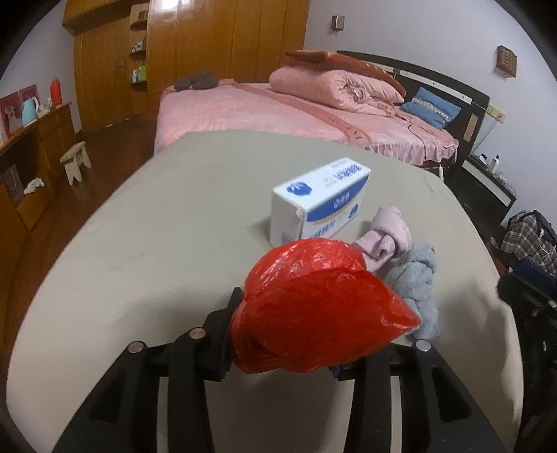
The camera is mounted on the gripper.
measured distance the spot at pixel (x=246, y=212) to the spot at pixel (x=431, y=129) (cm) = 161.6
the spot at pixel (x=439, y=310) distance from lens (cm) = 14.6
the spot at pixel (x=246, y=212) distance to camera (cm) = 21.0
